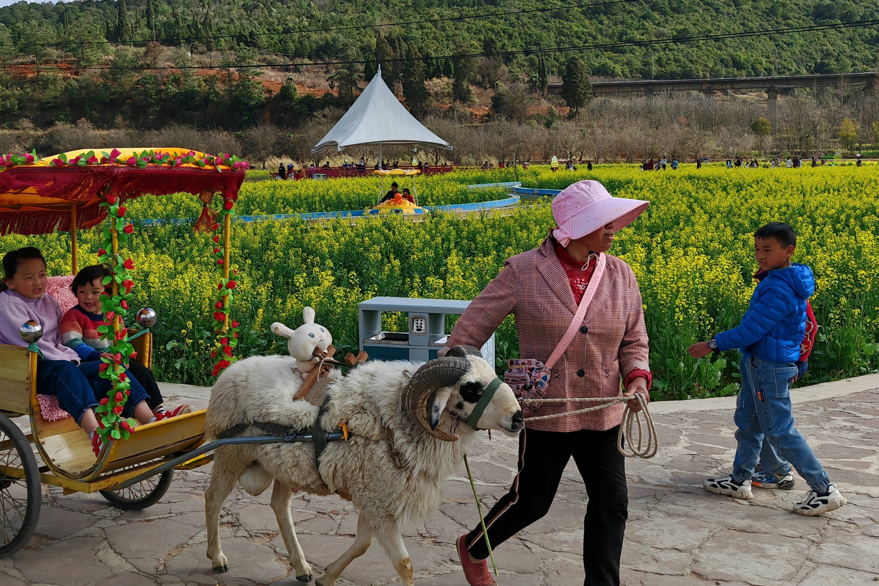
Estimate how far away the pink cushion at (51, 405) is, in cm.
458.6
